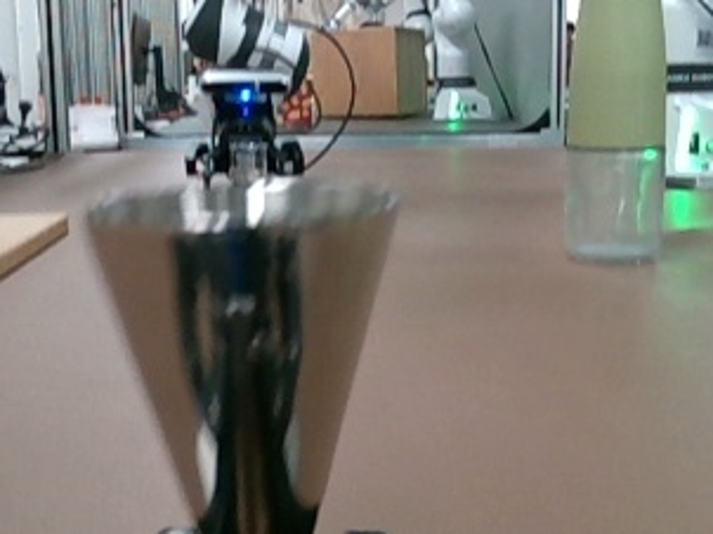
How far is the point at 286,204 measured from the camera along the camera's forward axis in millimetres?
122

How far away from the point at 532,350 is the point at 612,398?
72 millimetres

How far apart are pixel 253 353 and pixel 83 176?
133.8 centimetres

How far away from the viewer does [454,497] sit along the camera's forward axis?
0.295 meters

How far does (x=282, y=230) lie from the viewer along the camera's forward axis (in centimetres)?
11.2

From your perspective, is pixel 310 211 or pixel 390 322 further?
pixel 390 322

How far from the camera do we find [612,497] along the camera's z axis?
295mm

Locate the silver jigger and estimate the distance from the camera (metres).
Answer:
(249,369), 0.113 metres

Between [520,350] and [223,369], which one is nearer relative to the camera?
[223,369]

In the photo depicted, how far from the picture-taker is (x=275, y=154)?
1169mm

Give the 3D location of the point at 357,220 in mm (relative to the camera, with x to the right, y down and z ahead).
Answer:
(0, -6, 118)

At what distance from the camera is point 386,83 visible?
3.286 meters

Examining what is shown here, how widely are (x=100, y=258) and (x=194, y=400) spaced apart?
2.2 cm

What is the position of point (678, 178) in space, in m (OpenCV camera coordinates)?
(0.399, -0.111, 1.143)

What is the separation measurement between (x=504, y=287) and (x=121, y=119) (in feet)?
7.038

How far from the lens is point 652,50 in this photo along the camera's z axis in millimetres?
650

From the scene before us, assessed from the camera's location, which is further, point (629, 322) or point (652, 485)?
point (629, 322)

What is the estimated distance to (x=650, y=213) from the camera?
67.3cm
